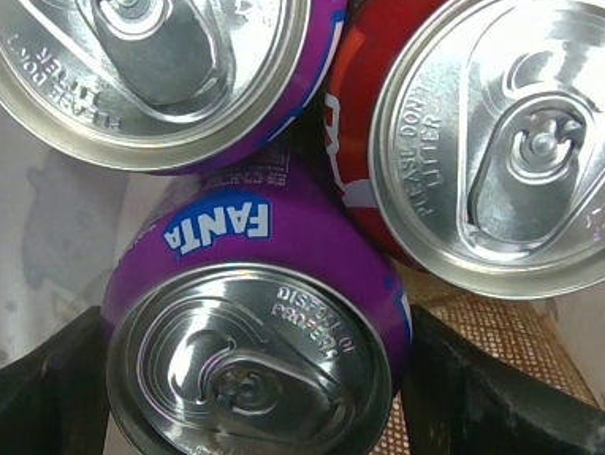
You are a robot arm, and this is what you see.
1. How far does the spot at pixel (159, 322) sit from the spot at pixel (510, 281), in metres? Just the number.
0.063
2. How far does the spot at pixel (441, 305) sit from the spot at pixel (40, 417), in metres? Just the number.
0.142
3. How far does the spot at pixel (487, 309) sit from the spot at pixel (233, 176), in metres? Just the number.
0.110
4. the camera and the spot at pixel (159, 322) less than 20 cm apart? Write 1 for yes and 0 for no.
1
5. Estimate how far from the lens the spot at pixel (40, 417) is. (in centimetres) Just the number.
8.9
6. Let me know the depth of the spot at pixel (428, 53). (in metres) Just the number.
0.095
